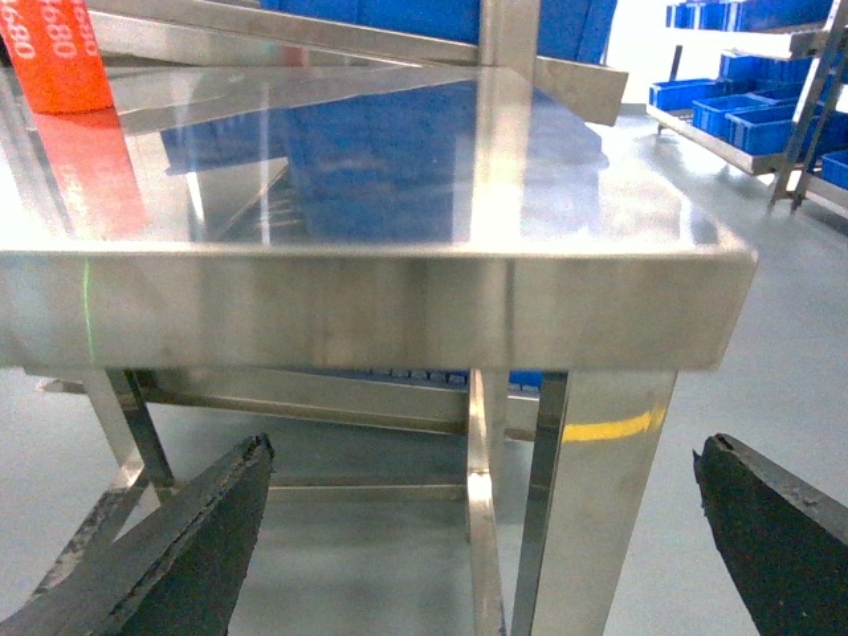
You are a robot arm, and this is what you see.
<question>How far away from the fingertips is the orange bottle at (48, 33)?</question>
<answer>41.7 centimeters</answer>
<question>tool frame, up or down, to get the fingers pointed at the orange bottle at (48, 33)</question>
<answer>up</answer>
